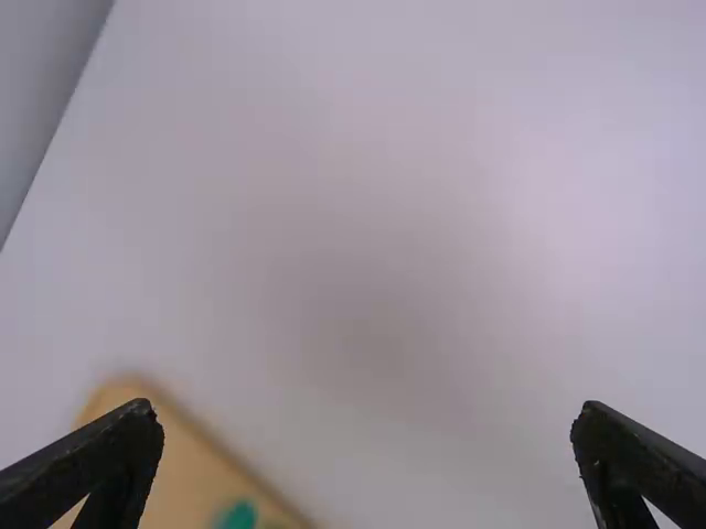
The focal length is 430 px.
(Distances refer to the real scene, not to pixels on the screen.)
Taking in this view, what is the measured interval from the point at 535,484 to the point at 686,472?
0.692 feet

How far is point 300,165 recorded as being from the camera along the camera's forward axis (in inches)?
10.13

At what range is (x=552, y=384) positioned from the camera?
0.237m

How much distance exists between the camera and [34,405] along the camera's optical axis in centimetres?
33.0

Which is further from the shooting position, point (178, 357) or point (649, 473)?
point (178, 357)

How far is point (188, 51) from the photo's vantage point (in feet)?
0.875

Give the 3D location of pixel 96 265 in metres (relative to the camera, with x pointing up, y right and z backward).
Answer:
(0.003, -0.188, -0.302)

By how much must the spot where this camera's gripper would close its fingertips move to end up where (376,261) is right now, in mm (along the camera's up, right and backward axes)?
(39, 8, -158)

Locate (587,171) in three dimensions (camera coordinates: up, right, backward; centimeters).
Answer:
(5.0, 11.6, -22.1)

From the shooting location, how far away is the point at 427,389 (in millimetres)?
254

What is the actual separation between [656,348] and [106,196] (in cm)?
34.9

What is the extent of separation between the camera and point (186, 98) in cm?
27.1

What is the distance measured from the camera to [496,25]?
22.3 centimetres

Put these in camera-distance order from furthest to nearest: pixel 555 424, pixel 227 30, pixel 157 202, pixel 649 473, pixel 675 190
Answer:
pixel 157 202, pixel 227 30, pixel 555 424, pixel 675 190, pixel 649 473

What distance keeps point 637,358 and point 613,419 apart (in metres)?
0.175

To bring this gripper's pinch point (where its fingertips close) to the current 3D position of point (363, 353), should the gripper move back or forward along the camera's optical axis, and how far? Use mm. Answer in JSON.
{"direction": "forward", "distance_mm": 166}

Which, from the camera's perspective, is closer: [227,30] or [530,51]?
[530,51]

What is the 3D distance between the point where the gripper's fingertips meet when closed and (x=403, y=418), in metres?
0.175

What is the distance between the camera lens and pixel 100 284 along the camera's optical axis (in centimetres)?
30.2

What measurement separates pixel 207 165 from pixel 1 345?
0.230 metres

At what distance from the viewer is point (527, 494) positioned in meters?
0.247

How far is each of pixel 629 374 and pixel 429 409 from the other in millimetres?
109

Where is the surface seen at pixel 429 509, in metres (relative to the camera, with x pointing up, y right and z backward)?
(-0.148, 0.041, -0.262)

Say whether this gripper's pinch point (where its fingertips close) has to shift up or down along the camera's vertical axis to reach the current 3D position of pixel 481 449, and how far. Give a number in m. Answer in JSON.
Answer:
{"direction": "down", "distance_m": 0.071}

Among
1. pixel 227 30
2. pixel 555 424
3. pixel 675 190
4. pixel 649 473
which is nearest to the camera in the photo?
pixel 649 473

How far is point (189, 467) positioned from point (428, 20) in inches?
12.75

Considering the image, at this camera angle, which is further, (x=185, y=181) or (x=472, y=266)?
(x=185, y=181)
